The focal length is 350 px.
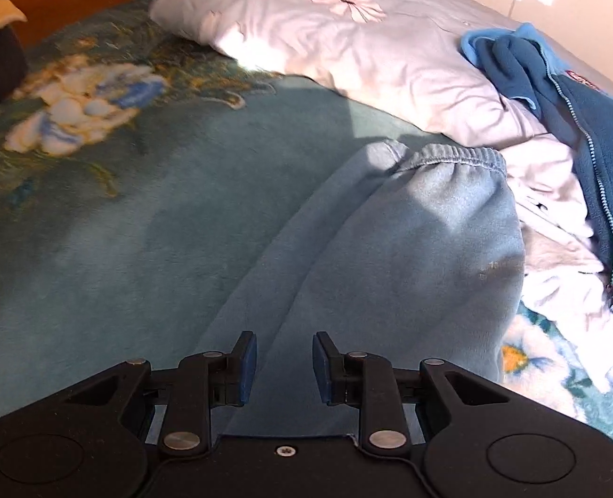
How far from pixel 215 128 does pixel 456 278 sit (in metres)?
0.237

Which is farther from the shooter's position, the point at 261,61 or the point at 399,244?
the point at 261,61

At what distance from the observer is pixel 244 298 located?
0.192 metres

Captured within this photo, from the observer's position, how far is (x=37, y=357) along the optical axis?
0.153m

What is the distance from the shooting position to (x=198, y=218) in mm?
232

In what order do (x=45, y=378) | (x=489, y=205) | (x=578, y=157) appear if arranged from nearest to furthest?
1. (x=45, y=378)
2. (x=489, y=205)
3. (x=578, y=157)

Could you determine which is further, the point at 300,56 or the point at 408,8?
the point at 408,8

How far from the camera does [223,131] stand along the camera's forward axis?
29.7 centimetres

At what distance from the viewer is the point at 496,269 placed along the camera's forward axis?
0.186 metres

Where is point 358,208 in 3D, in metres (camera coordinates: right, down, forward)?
(0.034, -0.026, 0.226)

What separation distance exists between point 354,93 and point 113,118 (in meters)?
0.253

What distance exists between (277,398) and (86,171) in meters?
0.244

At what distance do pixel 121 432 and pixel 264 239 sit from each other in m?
0.181

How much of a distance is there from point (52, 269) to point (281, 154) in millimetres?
199

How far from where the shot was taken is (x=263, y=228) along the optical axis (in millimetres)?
234

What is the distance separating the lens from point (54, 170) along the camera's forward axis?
24.8cm

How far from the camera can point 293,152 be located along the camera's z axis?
28.6cm

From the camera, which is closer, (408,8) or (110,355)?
(110,355)

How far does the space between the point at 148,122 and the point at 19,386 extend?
0.257 metres

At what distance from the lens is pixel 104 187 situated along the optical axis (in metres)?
0.241

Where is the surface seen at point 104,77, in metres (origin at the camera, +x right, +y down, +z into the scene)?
(-0.253, -0.221, 0.354)

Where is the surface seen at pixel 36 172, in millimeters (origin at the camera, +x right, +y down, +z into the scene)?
(-243, -71, 245)

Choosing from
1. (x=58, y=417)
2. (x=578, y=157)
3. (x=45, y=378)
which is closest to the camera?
(x=58, y=417)
